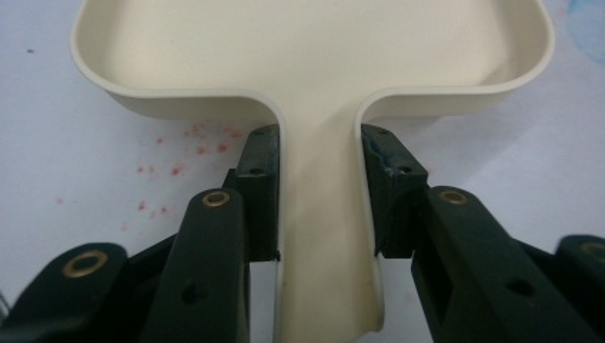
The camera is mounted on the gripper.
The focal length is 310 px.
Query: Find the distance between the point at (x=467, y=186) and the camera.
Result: 5.5 inches
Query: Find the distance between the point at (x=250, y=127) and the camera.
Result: 5.8 inches
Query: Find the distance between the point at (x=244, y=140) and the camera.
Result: 5.8 inches
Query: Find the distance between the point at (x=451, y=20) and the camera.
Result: 5.2 inches
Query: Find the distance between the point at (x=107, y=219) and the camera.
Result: 5.7 inches
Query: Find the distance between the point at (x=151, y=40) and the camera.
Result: 5.2 inches
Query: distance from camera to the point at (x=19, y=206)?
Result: 5.8 inches
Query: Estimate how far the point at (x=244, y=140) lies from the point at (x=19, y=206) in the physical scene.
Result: 4.5 inches
